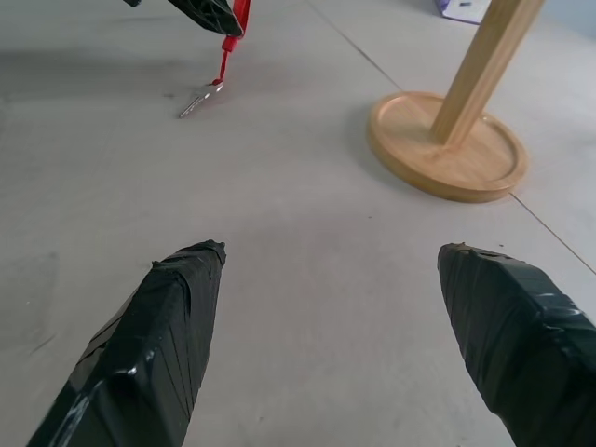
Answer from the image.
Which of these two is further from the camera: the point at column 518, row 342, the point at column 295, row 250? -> The point at column 295, row 250 is more distant.
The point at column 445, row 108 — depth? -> 26.4 centimeters.
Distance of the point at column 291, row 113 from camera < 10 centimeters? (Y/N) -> N
